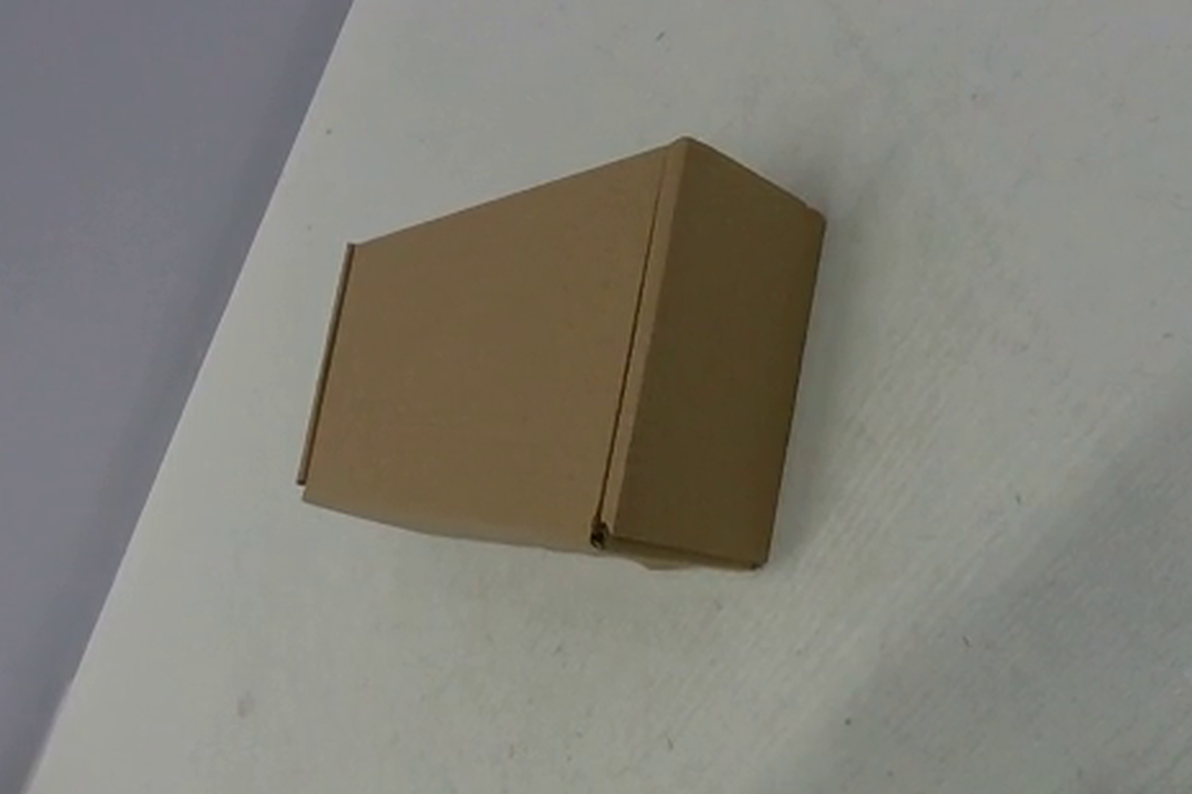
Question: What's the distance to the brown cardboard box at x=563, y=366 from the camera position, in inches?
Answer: Around 9.5in.

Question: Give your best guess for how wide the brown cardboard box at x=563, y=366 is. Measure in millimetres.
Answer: Something like 92mm.

